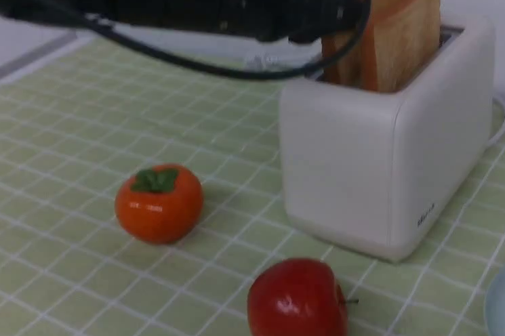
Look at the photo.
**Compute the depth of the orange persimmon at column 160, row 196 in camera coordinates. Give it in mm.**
605 mm.

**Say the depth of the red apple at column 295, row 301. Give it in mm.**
450 mm.

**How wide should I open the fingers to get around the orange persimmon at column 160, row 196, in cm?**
8.5 cm.

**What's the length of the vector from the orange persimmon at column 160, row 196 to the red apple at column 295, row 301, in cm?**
22.2 cm.

